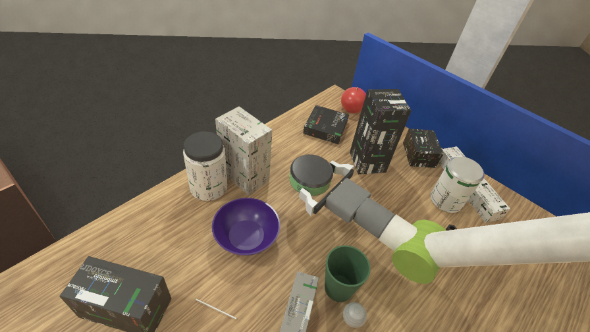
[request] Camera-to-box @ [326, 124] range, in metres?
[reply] Judging by eye, the box @ [326, 124] is 0.930 meters from the camera.
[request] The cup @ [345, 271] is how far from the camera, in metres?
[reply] The cup @ [345, 271] sits 0.659 meters from the camera.
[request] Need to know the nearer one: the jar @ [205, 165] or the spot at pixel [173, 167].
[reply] Of the spot at pixel [173, 167] and the jar @ [205, 165], the one nearer the lens is the jar @ [205, 165].
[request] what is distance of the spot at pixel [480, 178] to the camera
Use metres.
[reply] The photo places the spot at pixel [480, 178] at a depth of 0.728 meters.
